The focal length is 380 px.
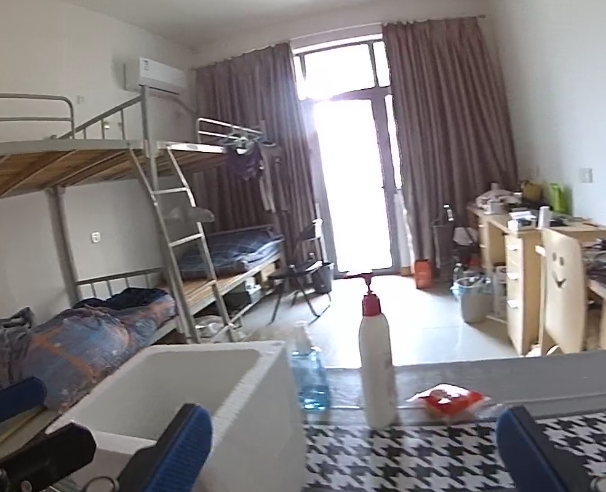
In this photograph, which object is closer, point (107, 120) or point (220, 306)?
point (220, 306)

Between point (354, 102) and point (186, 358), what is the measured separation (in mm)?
3911

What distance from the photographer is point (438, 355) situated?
208.2 centimetres

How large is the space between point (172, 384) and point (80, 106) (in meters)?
3.154

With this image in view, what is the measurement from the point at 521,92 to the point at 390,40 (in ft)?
4.807

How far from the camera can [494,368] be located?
19.77 inches

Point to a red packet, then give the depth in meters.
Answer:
(448,400), 0.414 meters

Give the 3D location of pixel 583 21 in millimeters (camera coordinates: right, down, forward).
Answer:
(1403, -1305, 1336)

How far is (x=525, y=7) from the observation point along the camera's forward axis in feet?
6.843

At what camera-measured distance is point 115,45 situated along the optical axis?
293.6cm

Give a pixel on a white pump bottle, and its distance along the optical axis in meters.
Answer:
(376, 371), 0.412 meters

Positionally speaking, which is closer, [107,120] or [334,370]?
[334,370]

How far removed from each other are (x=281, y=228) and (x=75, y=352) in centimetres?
289.5

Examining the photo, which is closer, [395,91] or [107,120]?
[107,120]

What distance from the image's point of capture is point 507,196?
2688mm

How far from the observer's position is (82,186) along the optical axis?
2.628m

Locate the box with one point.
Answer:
[218,457]

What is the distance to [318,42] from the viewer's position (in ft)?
12.258

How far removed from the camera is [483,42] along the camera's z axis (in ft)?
10.446

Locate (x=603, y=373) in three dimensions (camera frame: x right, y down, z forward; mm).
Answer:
(442, 175, 404)

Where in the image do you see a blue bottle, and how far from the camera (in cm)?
(310, 377), 49.4 cm
